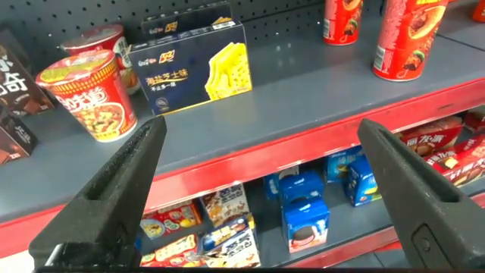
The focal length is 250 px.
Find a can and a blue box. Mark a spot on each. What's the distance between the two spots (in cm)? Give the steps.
Can: at (81, 79), depth ≈ 28.3 cm
Blue box: at (307, 213), depth ≈ 52.7 cm
Difference across the image ≈ 39.4 cm
Depth difference = 52.7 − 28.3 = 24.4 cm
Total distance = √(difference across the image² + depth difference²) = √(39.4² + 24.4²) = 46.3 cm
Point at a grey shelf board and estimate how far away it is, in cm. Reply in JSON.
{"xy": [319, 86], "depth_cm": 38.7}
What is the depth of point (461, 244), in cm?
6.5
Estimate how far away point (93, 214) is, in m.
0.072
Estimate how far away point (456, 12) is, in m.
0.526
